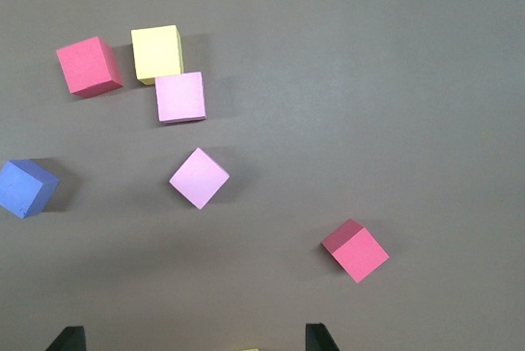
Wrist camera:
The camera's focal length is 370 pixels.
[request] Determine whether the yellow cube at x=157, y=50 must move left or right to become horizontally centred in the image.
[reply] Right
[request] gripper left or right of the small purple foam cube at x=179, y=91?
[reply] Right
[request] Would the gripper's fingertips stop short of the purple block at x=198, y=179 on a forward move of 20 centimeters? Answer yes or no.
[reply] Yes
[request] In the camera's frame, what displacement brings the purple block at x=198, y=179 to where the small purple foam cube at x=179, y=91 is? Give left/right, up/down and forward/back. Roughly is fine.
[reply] Left: 3 centimeters; up: 12 centimeters; back: 1 centimeter
